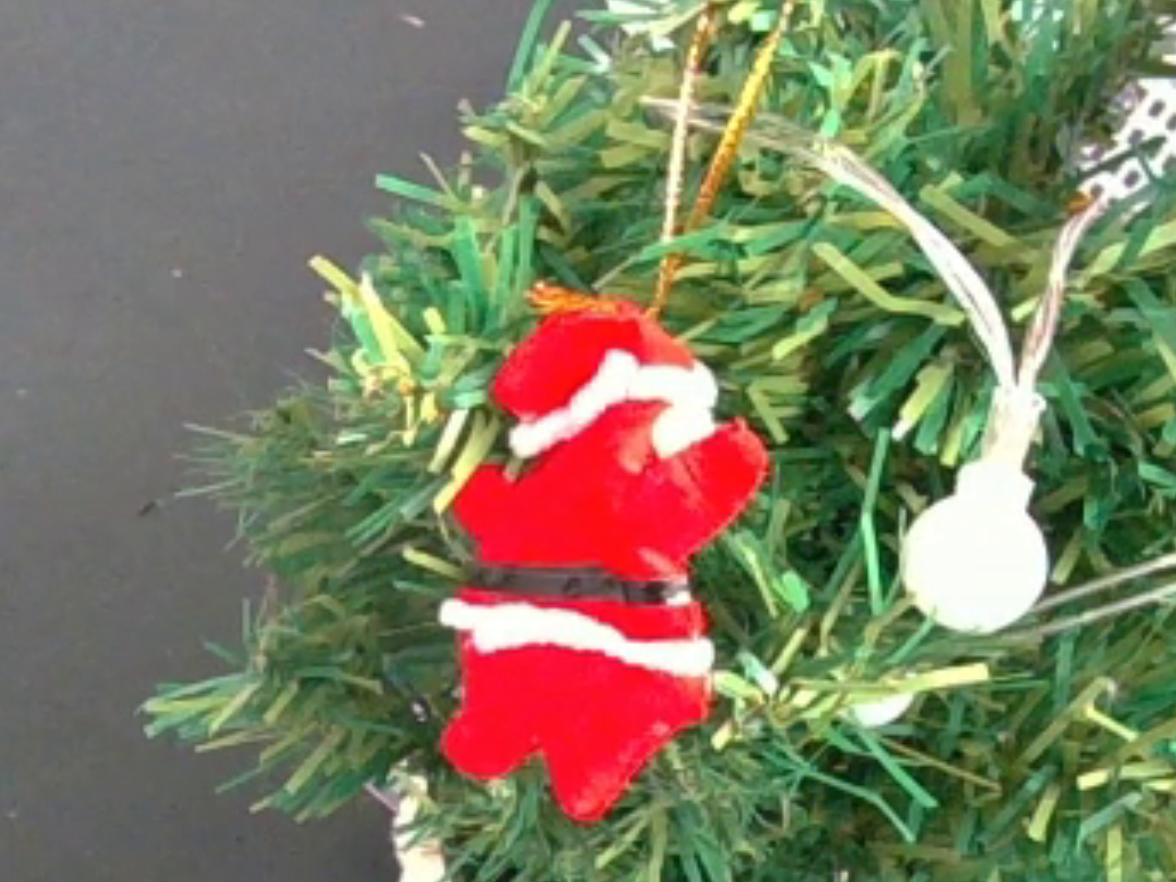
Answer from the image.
The red Santa is fixed in place; which horizontal direction should the white ball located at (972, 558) be shifted to reach it?
(A) left
(B) right
A
Would the robot find the white ball too wide for its fingers, which open to 3.4 cm?
(A) Yes
(B) No
B
